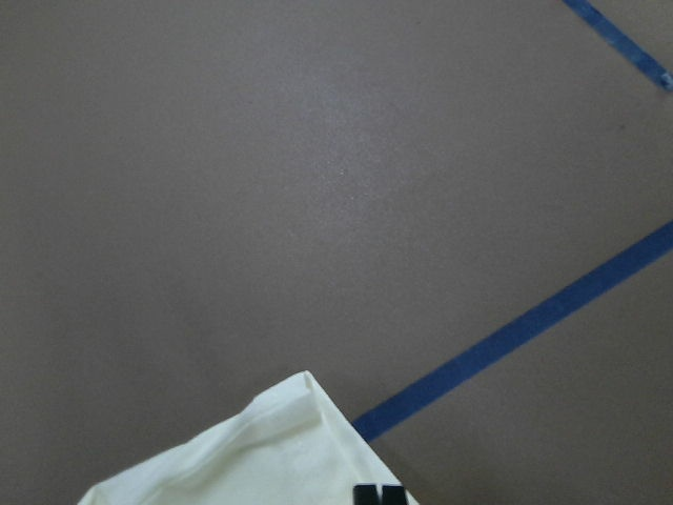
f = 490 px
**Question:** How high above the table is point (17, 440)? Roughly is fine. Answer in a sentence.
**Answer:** Its height is 0.00 meters.

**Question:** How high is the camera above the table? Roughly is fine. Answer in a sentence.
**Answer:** The camera is at 0.21 meters.

